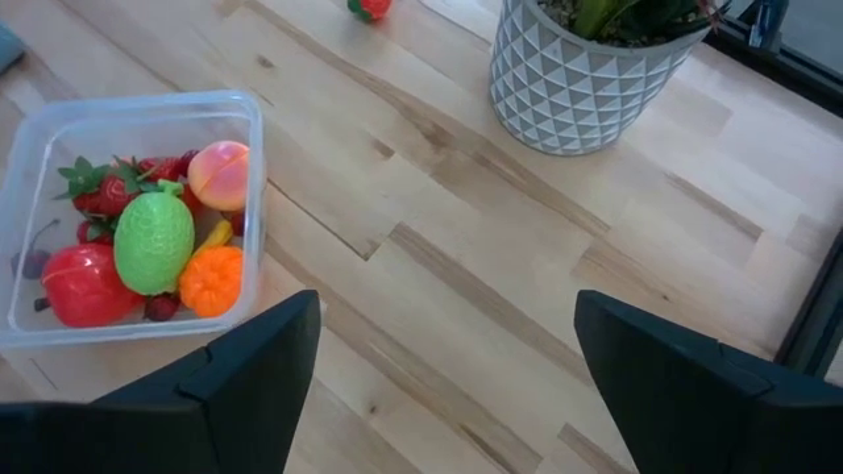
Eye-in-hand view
Which way, left or right, would the potted plant travel in the picture if someone kicked it straight away from the red berry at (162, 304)? right
Would the green fruit at (153, 236) have to move rightward in the picture to reach its centre? yes
Is the potted plant's pixel column index in the image higher than the red berry's? yes
